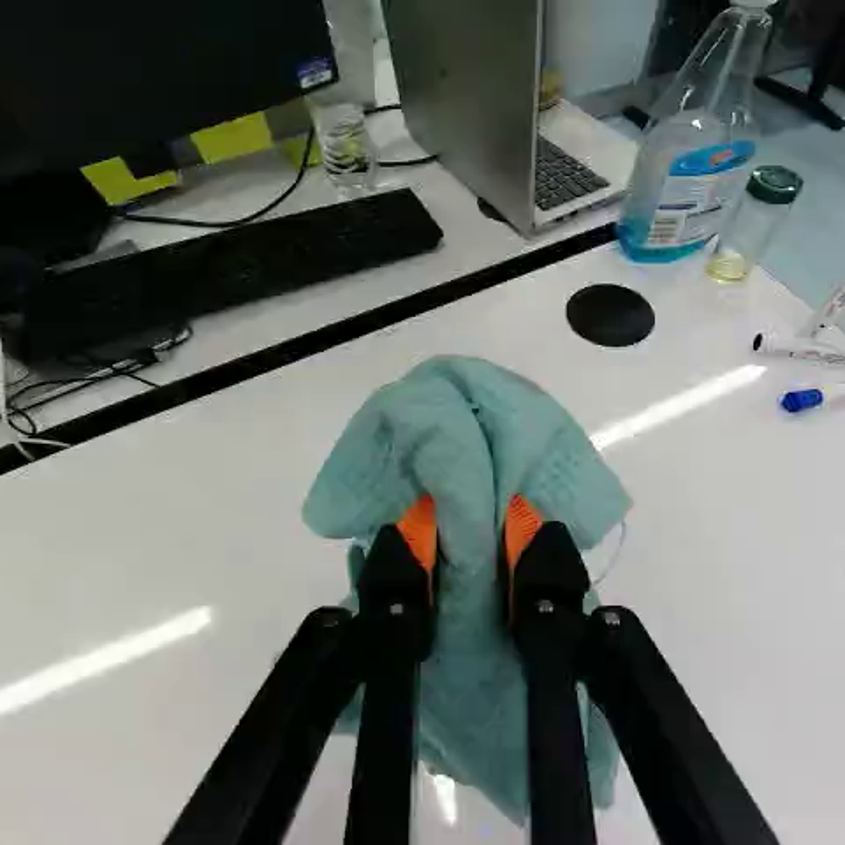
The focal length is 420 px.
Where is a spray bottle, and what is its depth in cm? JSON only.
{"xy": [689, 148], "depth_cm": 37.7}
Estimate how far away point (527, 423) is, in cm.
15.2
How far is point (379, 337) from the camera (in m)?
0.434
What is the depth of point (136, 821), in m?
0.244
